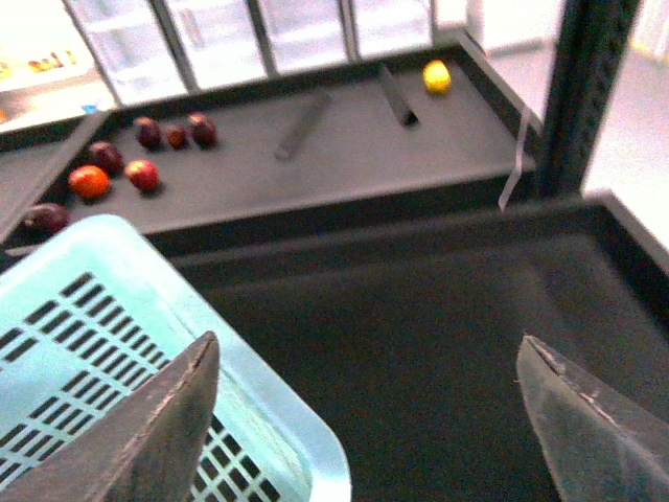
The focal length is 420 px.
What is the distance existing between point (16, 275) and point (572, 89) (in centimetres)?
69.0

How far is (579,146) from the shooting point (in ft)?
2.07

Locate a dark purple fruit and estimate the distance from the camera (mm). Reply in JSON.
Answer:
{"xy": [105, 158], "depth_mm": 1140}

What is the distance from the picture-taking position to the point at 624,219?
631 millimetres

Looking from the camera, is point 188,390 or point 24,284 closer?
point 188,390

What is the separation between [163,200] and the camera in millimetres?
1009

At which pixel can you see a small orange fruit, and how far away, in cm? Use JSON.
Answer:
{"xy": [89, 180], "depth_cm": 106.2}

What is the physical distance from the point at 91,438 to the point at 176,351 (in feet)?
1.03

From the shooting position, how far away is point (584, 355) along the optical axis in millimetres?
555

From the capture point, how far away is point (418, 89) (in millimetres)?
1211

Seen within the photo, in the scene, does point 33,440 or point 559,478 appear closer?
point 559,478

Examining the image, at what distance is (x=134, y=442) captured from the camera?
64 millimetres

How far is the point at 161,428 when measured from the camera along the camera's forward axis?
7.0 cm

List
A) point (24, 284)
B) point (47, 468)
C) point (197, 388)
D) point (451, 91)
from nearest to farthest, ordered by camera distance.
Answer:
point (47, 468)
point (197, 388)
point (24, 284)
point (451, 91)

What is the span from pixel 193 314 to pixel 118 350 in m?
0.15

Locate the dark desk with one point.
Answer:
(439, 315)

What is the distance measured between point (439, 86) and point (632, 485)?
4.008 feet

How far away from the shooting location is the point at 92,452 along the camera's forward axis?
0.07m

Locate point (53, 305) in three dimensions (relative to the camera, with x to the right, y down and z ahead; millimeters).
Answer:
(-214, 38, 314)

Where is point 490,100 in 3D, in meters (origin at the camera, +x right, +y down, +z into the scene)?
(0.396, -0.395, 1.053)
